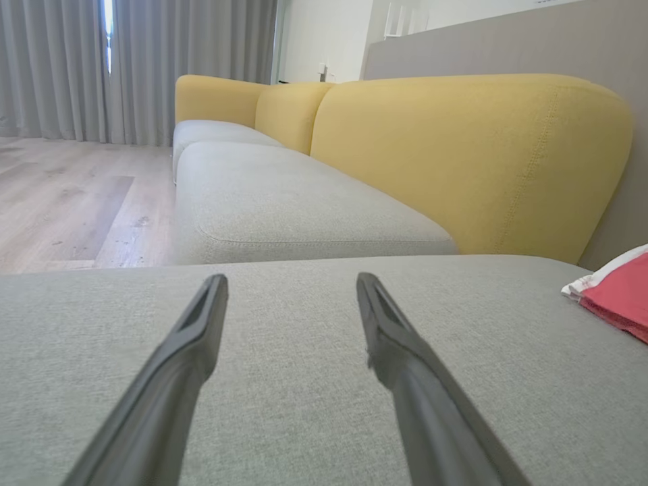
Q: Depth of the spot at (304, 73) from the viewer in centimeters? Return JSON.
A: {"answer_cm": 253}
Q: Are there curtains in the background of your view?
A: Yes, there are.
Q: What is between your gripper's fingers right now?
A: Nothing, they're empty.
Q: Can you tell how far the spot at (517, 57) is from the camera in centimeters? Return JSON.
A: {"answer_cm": 104}
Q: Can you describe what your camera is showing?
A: My open gripper is over a grey upholstered surface, with a long grey and yellow sofa beyond it, a red and white item at the right edge, and a wood-look floor and grey curtains in the background.
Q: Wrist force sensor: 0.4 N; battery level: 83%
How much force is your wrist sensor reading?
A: 0.4 N
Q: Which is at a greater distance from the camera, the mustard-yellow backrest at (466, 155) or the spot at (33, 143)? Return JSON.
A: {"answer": "spot at (33, 143)"}
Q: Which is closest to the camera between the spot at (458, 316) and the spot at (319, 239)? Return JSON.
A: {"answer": "spot at (458, 316)"}
